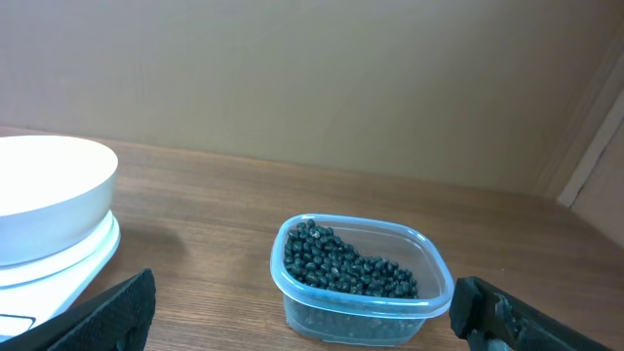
the scale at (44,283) left-right relation to gripper: left
the white bowl at (57,169) lateral position vs fingertips: left 29 cm
fingertip plane to the white bowl at (57,169): 25 cm
the scale along-axis offset from fingertips: 14 cm
